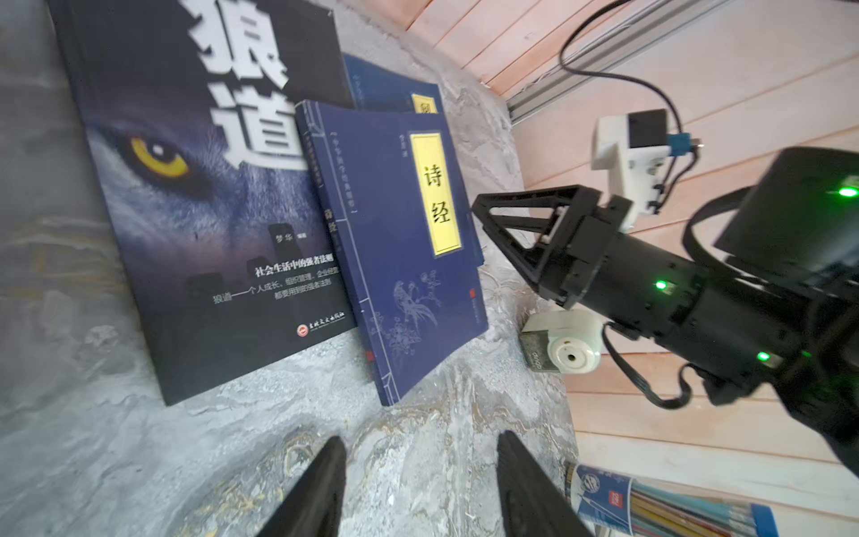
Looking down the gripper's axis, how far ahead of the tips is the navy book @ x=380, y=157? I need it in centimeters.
15.8 cm.
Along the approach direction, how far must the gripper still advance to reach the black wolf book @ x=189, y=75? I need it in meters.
0.111 m.
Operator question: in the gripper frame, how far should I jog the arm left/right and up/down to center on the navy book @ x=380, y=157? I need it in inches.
Left 1.1 in / up 2.4 in.
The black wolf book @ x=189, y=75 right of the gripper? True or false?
False.
